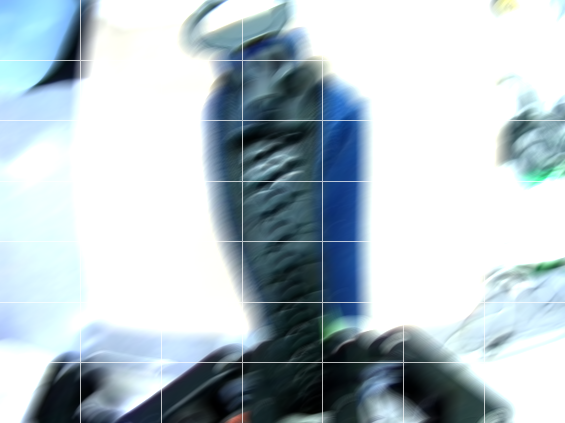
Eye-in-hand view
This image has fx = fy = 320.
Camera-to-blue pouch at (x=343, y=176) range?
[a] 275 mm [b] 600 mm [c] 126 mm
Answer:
c
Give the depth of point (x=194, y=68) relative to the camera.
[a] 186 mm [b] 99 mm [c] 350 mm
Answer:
c
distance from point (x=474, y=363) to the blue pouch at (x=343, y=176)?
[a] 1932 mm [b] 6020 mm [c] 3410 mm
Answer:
a
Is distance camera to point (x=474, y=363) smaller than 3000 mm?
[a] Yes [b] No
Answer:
a
